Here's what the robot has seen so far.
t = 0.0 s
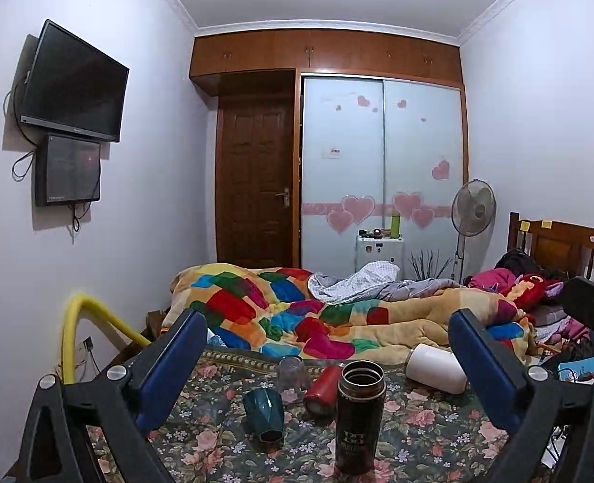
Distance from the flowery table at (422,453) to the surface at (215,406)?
around 41.6 cm
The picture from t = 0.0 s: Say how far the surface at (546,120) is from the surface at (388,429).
around 180.4 cm
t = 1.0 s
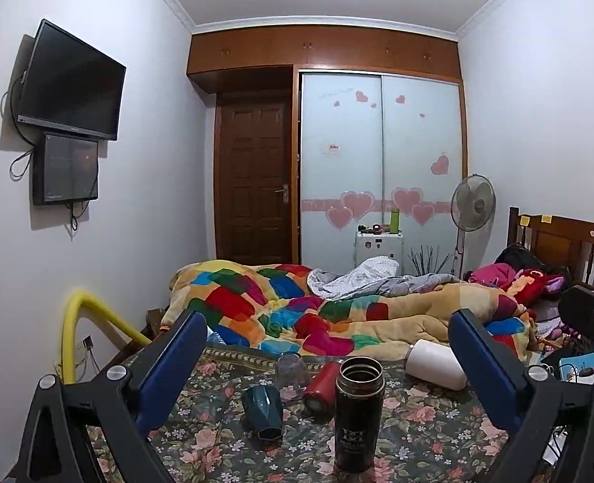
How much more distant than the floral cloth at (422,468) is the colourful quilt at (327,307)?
around 77.9 cm
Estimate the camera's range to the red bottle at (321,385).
around 48.2 cm
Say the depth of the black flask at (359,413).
around 29.5 cm
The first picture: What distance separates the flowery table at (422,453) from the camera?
around 34.9 cm
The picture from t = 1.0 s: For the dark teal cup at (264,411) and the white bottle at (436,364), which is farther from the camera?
the white bottle
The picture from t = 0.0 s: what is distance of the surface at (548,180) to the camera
around 118.6 cm
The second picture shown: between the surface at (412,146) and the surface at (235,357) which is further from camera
the surface at (412,146)
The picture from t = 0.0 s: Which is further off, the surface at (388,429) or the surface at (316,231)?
the surface at (316,231)
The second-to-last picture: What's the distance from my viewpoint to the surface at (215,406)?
around 53.2 cm
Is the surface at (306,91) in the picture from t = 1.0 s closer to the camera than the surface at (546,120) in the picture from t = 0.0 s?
no
